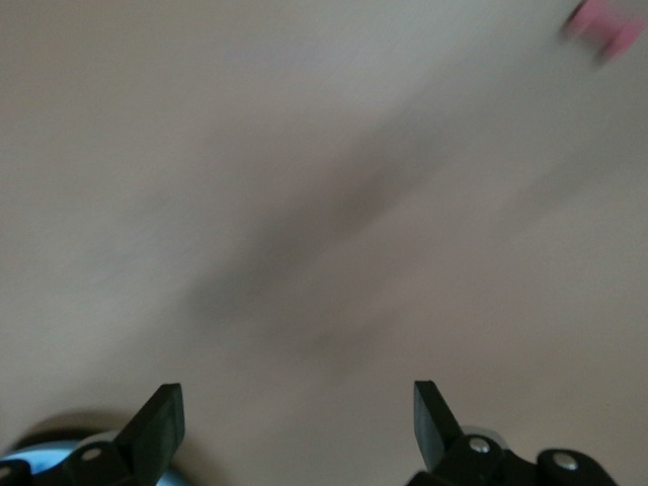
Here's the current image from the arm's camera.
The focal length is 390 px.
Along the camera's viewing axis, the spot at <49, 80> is 21.2 cm out.
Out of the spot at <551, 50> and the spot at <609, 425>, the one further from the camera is the spot at <609, 425>.
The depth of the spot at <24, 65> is 21.0 cm.
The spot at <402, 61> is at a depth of 20.5 cm.
